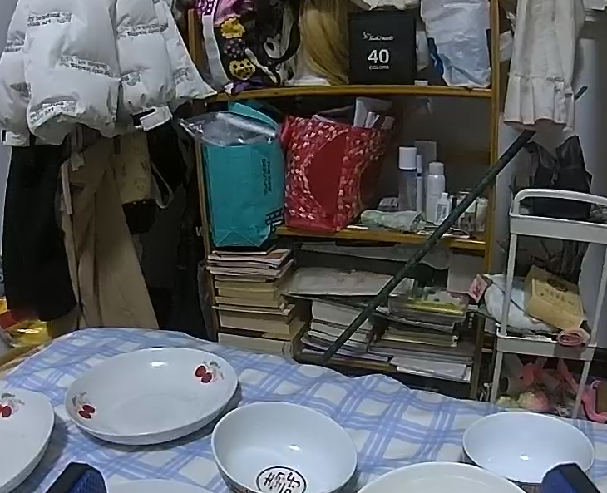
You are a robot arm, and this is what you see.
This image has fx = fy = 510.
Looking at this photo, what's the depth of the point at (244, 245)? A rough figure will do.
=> 1.21 m from the camera.
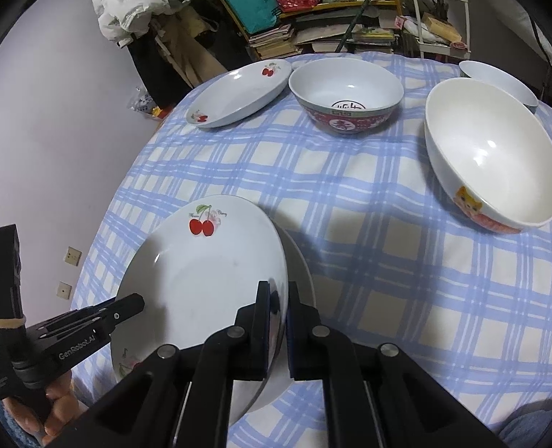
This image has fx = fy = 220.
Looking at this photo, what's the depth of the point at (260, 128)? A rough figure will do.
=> 0.25 m from the camera.
